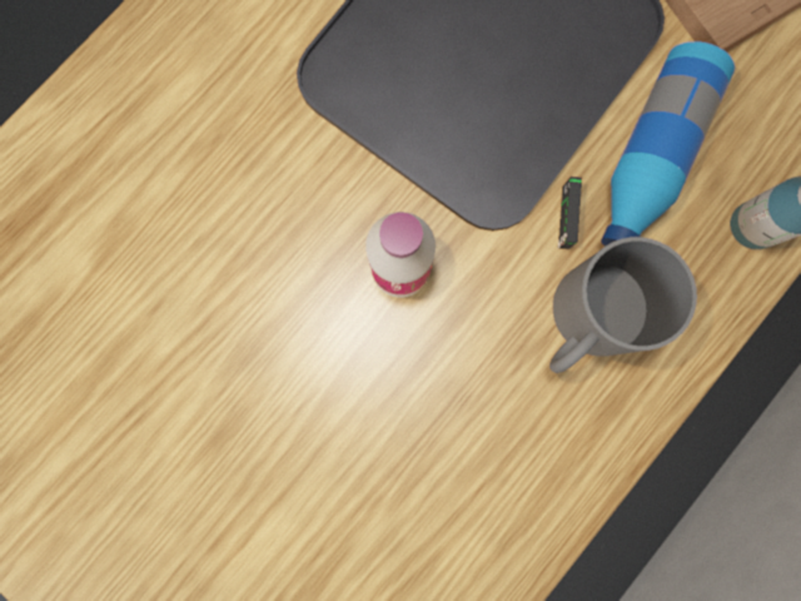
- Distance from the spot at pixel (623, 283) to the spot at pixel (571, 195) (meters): 0.09
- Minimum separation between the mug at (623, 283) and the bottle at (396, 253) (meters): 0.11
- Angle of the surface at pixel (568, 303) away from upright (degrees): 0
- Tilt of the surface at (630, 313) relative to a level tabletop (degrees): 0
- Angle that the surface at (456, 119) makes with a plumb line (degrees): 90
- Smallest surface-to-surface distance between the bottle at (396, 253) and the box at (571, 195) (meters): 0.11
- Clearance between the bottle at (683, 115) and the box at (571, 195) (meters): 0.02
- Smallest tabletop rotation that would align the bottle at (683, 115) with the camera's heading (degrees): 25
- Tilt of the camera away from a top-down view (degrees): 8
